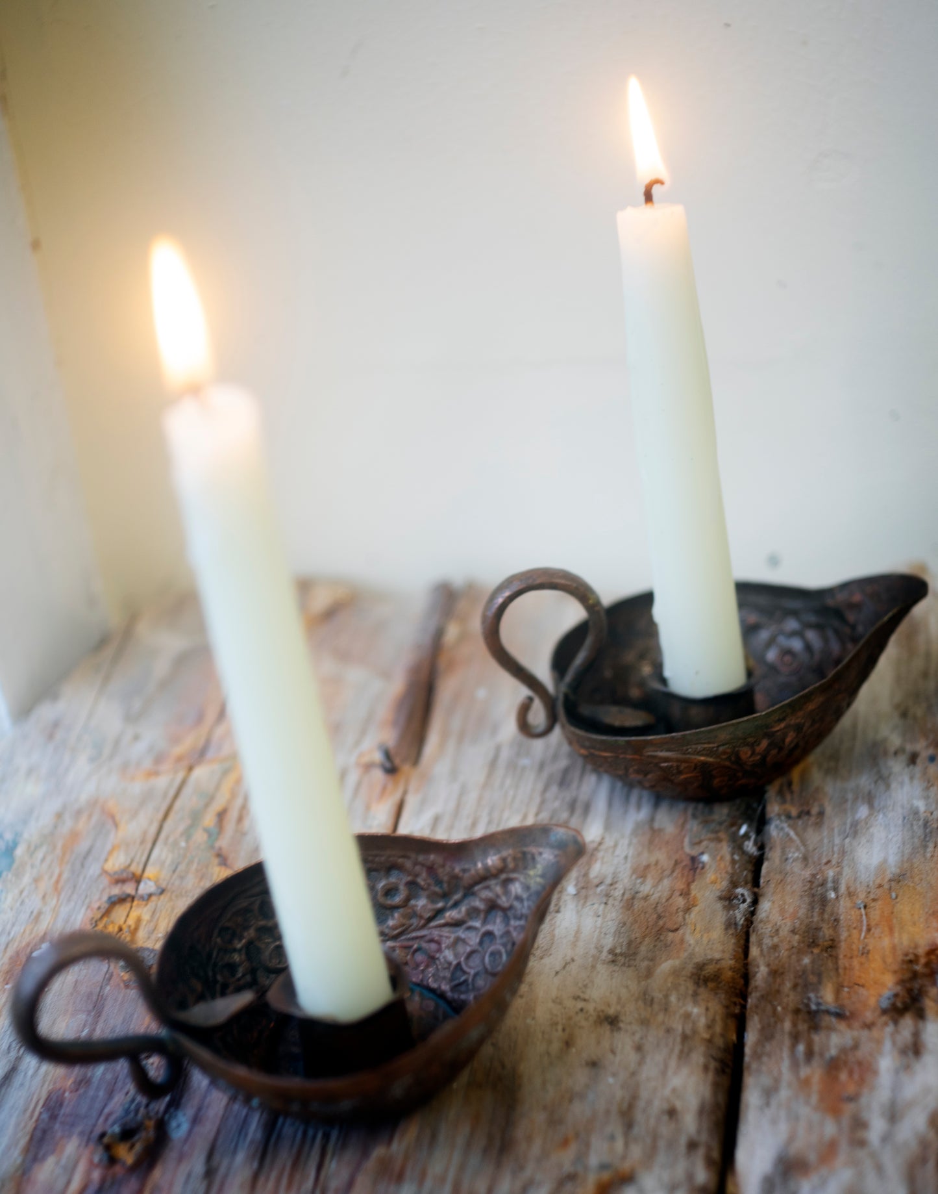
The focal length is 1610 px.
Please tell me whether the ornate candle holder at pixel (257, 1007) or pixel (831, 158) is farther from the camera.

I'd go with pixel (831, 158).

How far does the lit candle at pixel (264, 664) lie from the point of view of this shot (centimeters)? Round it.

Roughly 35 cm.

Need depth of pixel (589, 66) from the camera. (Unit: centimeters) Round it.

The depth is 55 cm.

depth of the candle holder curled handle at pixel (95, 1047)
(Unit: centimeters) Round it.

The camera is 37 cm from the candle holder curled handle at pixel (95, 1047).

